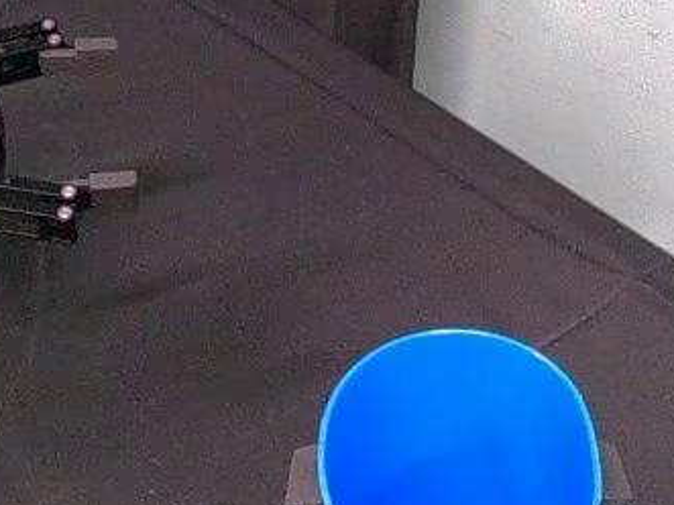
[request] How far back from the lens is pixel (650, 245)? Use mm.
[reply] 454
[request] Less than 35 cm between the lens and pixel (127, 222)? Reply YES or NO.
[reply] NO
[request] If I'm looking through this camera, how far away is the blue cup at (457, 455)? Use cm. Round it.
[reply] 19
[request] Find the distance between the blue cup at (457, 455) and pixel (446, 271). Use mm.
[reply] 254
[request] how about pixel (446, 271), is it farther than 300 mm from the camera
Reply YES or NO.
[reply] YES
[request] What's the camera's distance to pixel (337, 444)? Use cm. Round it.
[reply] 17
